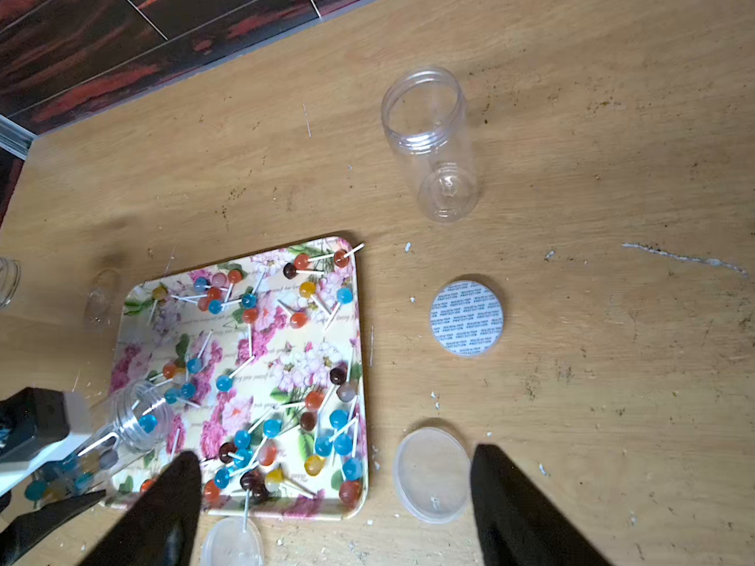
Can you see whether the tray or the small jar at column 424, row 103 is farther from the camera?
the tray
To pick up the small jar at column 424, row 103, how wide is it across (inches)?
around 1.9 inches
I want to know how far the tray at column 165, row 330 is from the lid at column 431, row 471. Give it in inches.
around 12.0 inches
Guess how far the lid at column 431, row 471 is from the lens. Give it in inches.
around 10.5 inches
